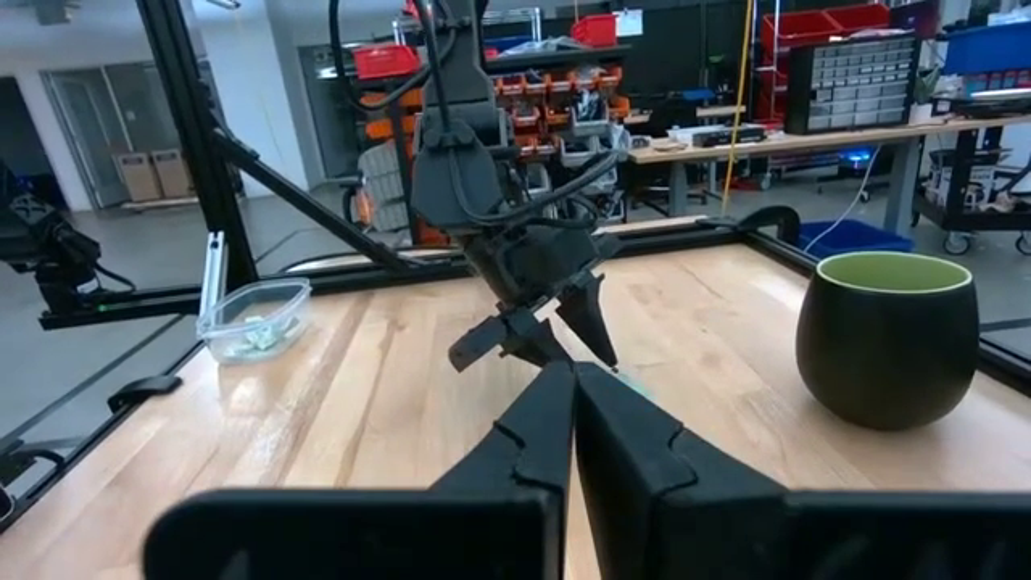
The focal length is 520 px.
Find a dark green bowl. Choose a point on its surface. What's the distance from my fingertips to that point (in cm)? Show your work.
Where the fingertips would meet: at (563, 380), depth ≈ 10.9 cm
Dark green bowl: at (886, 340), depth ≈ 32.1 cm
Forward = object depth - fingertip depth = 32.1 - 10.9 = 21.2 cm
Right of the fingertips ≈ 22.1 cm
Down from the fingertips ≈ 1.2 cm
Total distance = sqrt(forward^2 + right^2 + down^2) = sqrt(21.2^2 + 22.1^2 + 1.2^2) = 30.6 cm
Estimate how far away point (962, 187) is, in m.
2.56
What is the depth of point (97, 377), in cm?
237.7
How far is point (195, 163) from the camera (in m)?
0.65
